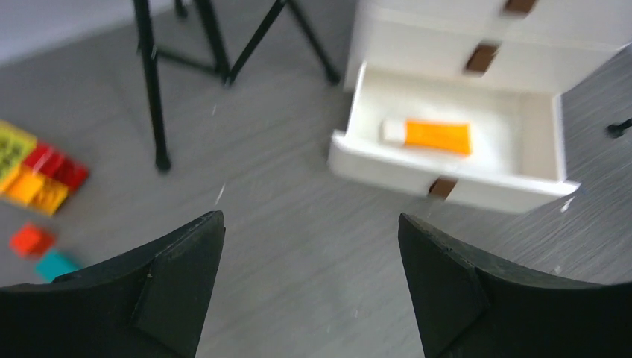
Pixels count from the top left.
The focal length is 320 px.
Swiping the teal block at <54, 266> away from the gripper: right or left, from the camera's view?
left

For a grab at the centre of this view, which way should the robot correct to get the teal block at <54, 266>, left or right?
left

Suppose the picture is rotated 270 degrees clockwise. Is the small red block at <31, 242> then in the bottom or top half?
bottom

